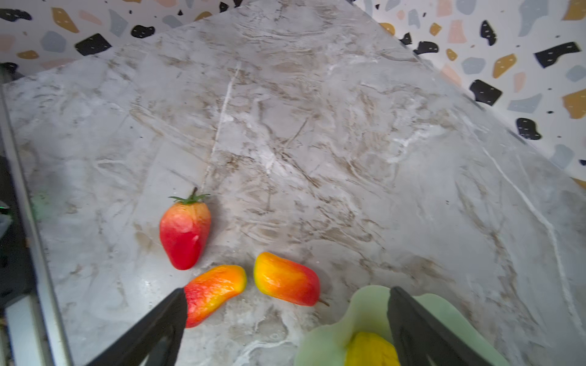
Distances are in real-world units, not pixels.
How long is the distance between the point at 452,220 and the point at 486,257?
59 mm

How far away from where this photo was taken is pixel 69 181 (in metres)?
0.285

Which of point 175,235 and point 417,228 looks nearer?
point 175,235

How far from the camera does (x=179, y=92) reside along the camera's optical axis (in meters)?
0.362

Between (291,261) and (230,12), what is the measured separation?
517 millimetres

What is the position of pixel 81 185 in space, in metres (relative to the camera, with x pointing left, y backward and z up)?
(0.286, -0.284, -0.006)

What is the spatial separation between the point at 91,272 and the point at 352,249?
1.056 feet

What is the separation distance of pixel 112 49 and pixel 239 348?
524 mm

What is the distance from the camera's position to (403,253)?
28.1 cm

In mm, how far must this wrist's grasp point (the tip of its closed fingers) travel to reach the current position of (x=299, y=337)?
183

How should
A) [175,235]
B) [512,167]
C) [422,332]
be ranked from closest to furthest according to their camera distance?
[422,332] < [175,235] < [512,167]

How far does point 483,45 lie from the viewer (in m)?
0.391

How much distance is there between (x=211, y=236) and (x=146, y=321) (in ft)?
0.676

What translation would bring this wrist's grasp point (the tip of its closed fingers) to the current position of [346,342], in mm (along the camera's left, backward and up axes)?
(-59, -110, -100)

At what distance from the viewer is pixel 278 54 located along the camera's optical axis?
0.422 m

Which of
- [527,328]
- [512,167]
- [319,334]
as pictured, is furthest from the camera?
[512,167]

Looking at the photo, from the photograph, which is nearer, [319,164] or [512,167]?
[319,164]

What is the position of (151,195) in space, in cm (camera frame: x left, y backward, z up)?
(19.0, -28.6, -2.0)

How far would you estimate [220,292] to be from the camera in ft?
0.693

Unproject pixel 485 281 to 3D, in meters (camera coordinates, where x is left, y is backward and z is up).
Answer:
(-0.264, -0.274, -0.126)

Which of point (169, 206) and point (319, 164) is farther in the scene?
point (319, 164)

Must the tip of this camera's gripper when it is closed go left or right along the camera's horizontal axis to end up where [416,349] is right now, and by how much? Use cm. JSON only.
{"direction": "right", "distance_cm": 5.0}

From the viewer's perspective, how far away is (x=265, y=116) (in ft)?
1.169

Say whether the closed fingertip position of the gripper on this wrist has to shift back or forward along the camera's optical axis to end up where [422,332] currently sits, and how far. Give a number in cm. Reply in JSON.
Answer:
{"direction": "back", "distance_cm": 2.3}

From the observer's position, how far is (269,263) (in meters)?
0.232

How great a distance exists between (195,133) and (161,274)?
0.197 meters

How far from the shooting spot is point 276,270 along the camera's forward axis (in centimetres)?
22.7
